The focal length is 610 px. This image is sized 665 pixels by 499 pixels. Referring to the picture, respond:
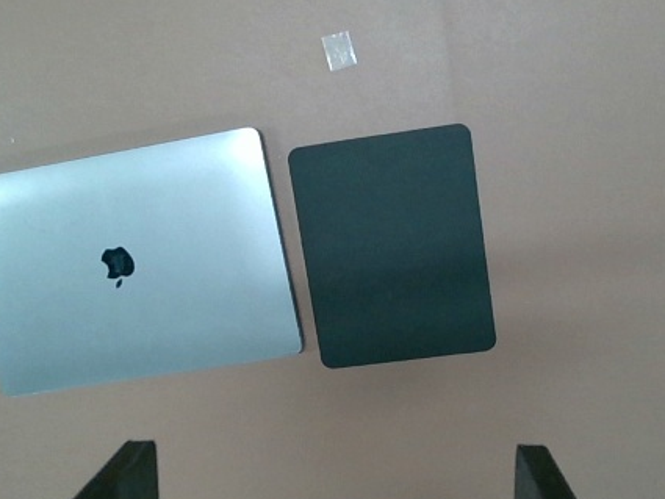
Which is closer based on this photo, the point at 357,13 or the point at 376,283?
the point at 357,13

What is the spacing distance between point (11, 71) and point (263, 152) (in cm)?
24.5

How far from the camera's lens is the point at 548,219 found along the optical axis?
52.1 centimetres

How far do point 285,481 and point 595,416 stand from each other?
30.3 cm

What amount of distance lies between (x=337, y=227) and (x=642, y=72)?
293 millimetres

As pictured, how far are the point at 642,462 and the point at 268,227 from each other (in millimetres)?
410

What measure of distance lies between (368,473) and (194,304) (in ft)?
0.762

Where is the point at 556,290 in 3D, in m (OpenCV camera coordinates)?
(0.201, 0.036, 0.532)

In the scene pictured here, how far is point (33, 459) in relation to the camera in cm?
63.9

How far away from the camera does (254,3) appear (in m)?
0.522

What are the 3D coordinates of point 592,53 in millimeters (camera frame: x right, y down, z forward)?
(219, -165, 489)

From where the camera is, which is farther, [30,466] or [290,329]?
[30,466]

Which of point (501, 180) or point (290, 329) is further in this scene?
point (290, 329)

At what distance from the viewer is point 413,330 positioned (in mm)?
556

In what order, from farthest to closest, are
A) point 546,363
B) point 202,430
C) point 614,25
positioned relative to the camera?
point 202,430
point 546,363
point 614,25

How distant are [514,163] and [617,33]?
0.136 metres

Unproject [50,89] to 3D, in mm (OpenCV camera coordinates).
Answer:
(-255, -145, 563)

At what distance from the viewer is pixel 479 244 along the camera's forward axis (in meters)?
0.532

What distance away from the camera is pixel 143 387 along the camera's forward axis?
0.606 m

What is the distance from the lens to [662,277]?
1.693 feet

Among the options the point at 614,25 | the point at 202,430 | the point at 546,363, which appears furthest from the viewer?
the point at 202,430

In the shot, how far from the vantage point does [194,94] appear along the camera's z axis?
544 mm

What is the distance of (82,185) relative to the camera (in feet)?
1.861
